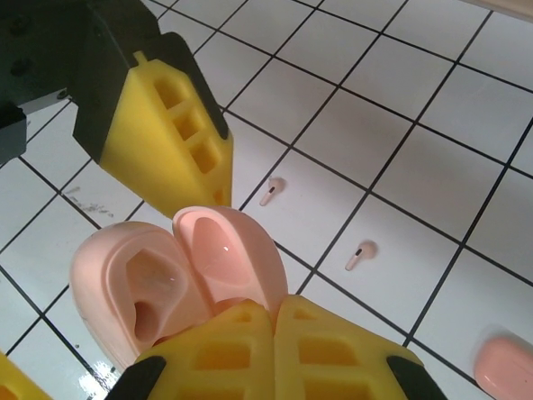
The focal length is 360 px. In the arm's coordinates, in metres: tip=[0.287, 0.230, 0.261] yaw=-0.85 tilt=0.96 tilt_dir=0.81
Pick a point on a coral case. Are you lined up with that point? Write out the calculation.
Coral case: at (515, 365)
Spot straight below the gripper: (274, 318)
Error right in the image ≈ 0.157 m
Error up in the image ≈ -0.009 m
Image right, in the arm's axes = (cos(yaw), sin(yaw)) = (cos(-0.85), sin(-0.85)) = (0.660, -0.751)
Image up, in the arm's axes = (-sin(yaw), cos(yaw)) = (0.751, 0.660)
Move = error right × image right + error up × image up = 0.157 × (0.660, -0.751) + (-0.009) × (0.751, 0.660) = (0.097, -0.124) m
Goal = tip + move = (0.287, 0.230) + (0.097, -0.124) = (0.384, 0.106) m
Distance to move = √(0.097² + (-0.124)²) = 0.157 m
Lined up (within 0.02 m)? 0.157 ≥ 0.02, so no
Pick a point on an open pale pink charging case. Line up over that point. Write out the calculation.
Open pale pink charging case: at (137, 295)
Spot straight below the gripper: (274, 318)
Error right in the image ≈ -0.032 m
Error up in the image ≈ 0.004 m
Image right, in the arm's axes = (cos(yaw), sin(yaw)) = (cos(-0.85), sin(-0.85)) = (0.660, -0.751)
Image up, in the arm's axes = (-sin(yaw), cos(yaw)) = (0.751, 0.660)
Move = error right × image right + error up × image up = -0.032 × (0.660, -0.751) + 0.004 × (0.751, 0.660) = (-0.018, 0.027) m
Goal = tip + move = (0.287, 0.230) + (-0.018, 0.027) = (0.269, 0.257) m
Distance to move = √((-0.018)² + 0.027²) = 0.032 m
Already lined up (within 0.02 m)? 0.032 ≥ 0.02, so no
